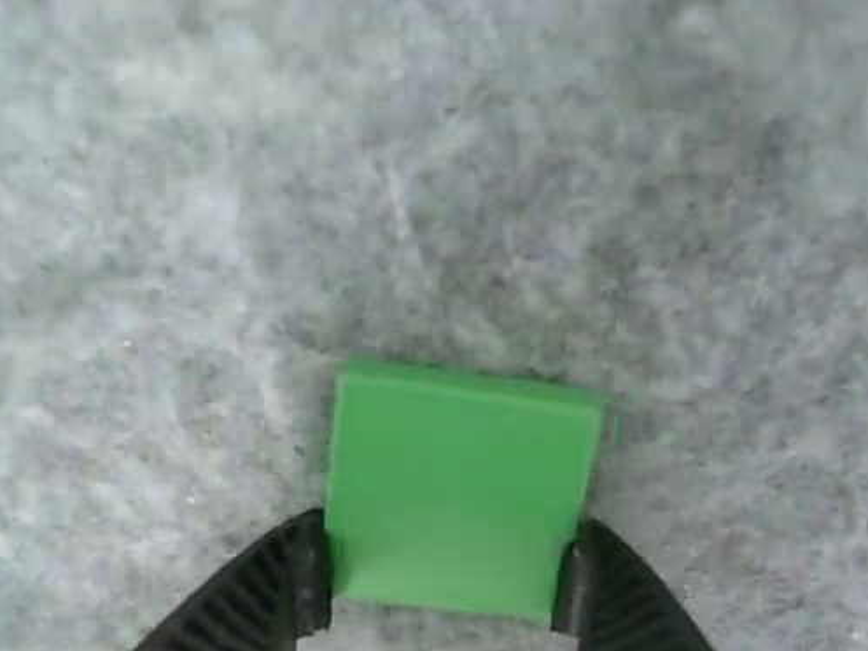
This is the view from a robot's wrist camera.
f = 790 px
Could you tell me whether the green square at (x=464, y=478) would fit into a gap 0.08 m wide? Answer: Yes.
